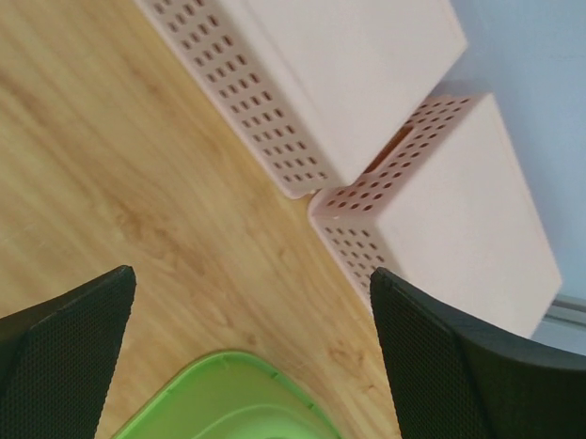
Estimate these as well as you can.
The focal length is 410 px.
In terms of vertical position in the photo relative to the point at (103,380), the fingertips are further up.
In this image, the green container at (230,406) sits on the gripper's left.
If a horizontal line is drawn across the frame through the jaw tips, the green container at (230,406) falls below it.
